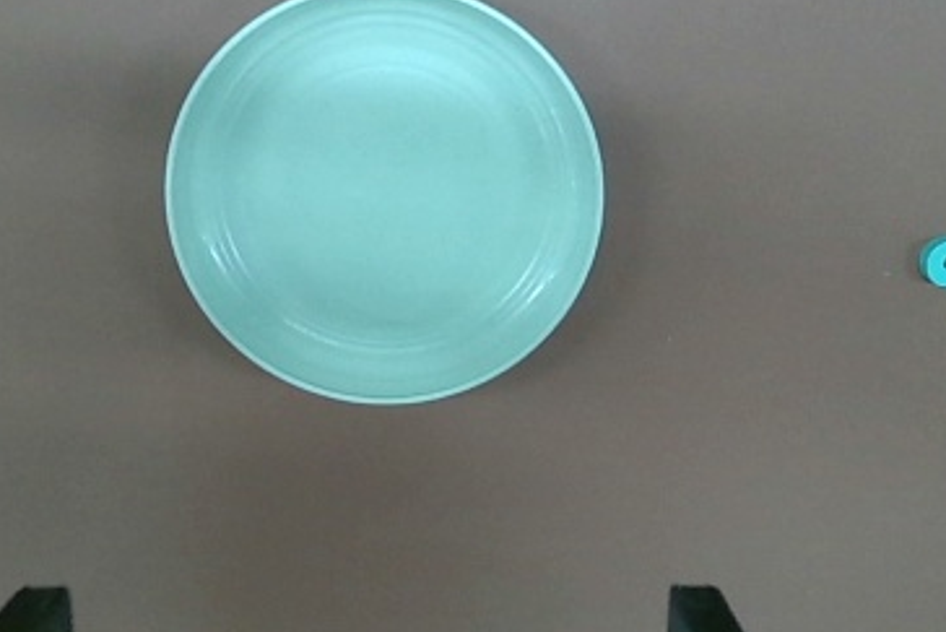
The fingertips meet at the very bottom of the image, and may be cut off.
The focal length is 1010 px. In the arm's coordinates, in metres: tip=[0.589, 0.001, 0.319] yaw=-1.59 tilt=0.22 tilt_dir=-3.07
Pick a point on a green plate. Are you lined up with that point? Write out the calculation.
Green plate: at (385, 178)
Spot straight below the gripper: (398, 150)
Error right in the picture ≈ -0.007 m
Error up in the picture ≈ -0.013 m
Picture right, in the arm's axes = (cos(yaw), sin(yaw)) = (cos(-1.59), sin(-1.59)) = (-0.019, -1.000)
Picture up, in the arm's axes = (-sin(yaw), cos(yaw)) = (1.000, -0.019)
Move = error right * picture right + error up * picture up = -0.007 * (-0.019, -1.000) + (-0.013) * (1.000, -0.019) = (-0.013, 0.007) m
Goal = tip + move = (0.589, 0.001) + (-0.013, 0.007) = (0.576, 0.008) m
Distance to move = sqrt((-0.013)^2 + 0.007^2) = 0.015 m
Lined up (within 0.02 m)? 0.015 < 0.02, so yes
